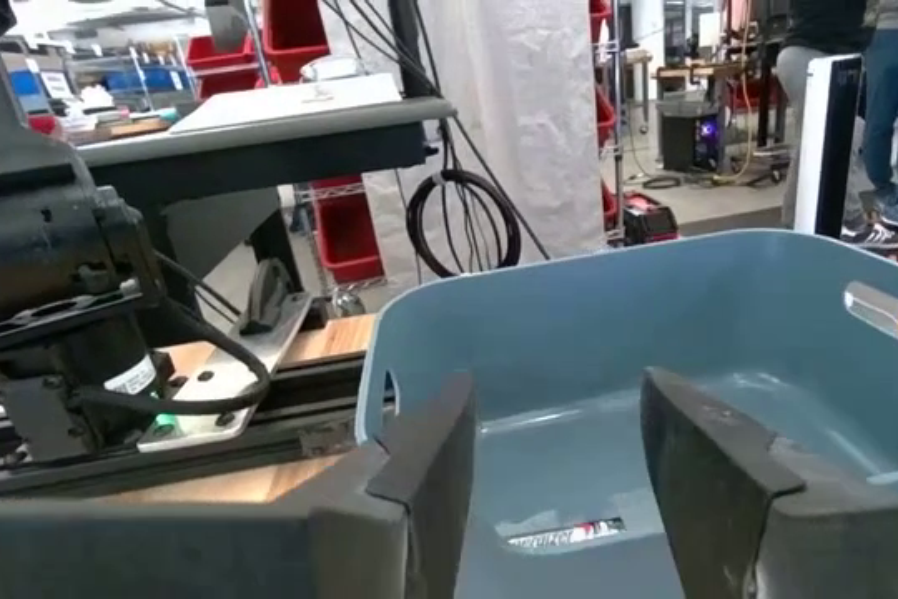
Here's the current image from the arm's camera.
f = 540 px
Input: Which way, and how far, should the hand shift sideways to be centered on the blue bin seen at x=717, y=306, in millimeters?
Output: right by 98 mm
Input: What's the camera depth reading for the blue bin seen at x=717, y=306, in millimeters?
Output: 273 mm
